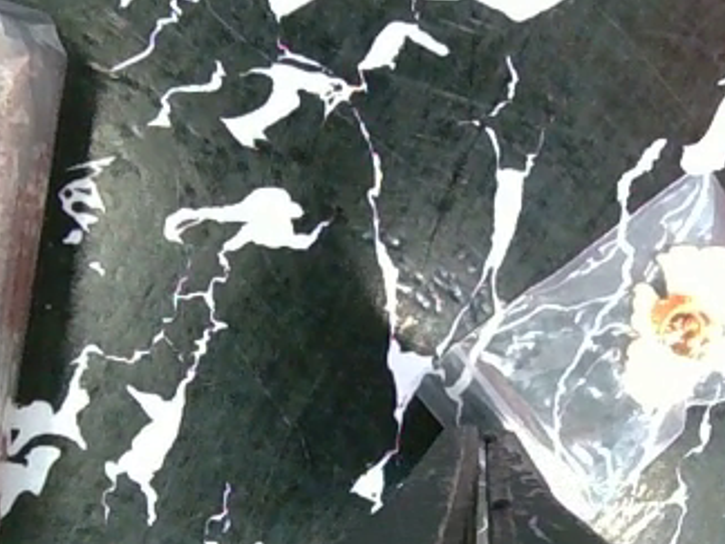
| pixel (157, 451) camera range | 14.2 cm |
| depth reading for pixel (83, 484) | 14.1 cm |
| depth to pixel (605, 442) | 15.3 cm |
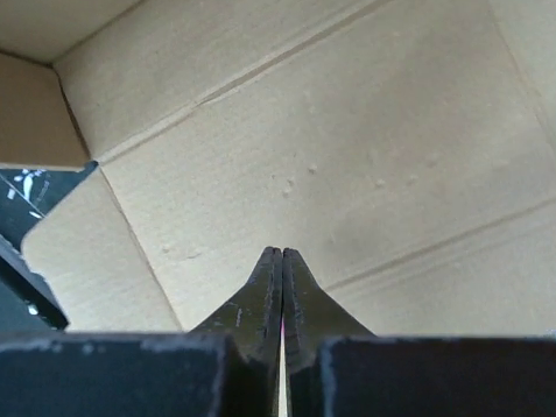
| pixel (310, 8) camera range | 17.3 cm |
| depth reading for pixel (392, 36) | 16.8 cm |
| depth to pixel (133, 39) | 19.3 cm |
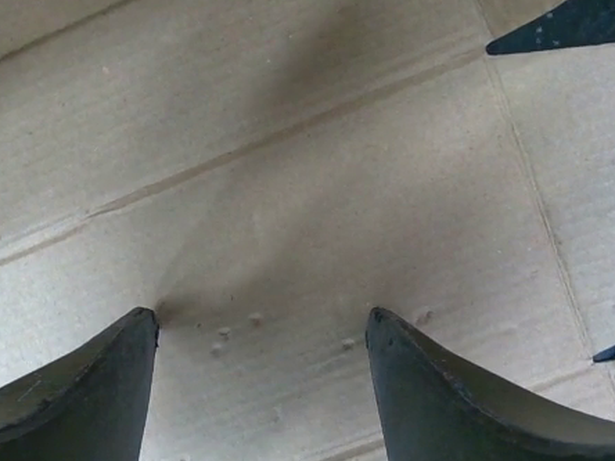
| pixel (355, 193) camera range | 15.1 cm |
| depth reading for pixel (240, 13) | 14.6 cm |
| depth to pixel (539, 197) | 15.2 cm |
